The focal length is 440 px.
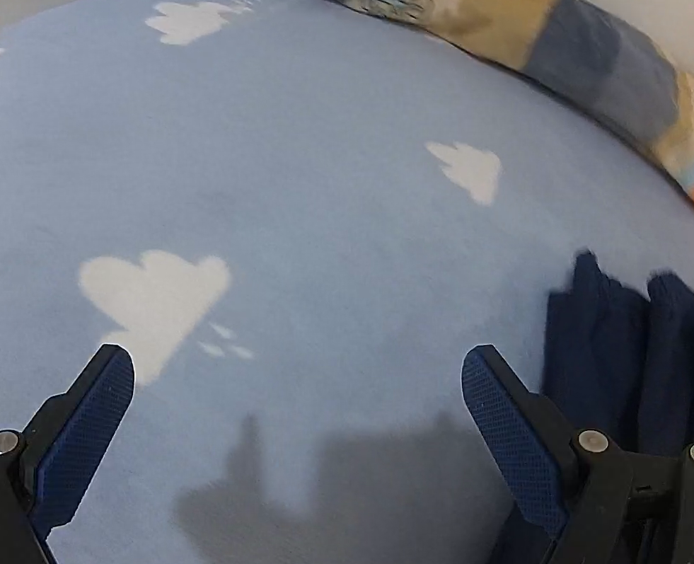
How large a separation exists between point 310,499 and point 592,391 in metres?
0.197

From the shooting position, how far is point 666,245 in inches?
16.24

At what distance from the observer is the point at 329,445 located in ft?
0.728

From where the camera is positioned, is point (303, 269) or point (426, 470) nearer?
point (426, 470)

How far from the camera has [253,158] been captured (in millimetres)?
326

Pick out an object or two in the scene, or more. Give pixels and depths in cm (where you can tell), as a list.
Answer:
- long patchwork bolster [516, 17]: 47.1 cm
- light blue cloud-print bed sheet [233, 194]: 29.9 cm
- garment [657, 392]

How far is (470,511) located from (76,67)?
0.500 m

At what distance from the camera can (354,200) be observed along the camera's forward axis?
1.069ft

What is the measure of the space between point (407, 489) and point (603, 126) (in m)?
0.564

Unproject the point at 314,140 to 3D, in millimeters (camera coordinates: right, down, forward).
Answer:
(-27, -119, 356)

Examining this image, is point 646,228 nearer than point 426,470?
No

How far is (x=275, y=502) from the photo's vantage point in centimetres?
19.8

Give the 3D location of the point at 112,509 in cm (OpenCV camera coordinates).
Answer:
(-10.9, 11.5, 17.0)

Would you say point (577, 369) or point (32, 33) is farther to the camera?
point (32, 33)

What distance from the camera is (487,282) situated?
12.26 inches

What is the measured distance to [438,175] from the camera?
369 millimetres

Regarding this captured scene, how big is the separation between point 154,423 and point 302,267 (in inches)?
5.27

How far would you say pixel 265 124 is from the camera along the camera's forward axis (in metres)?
0.353
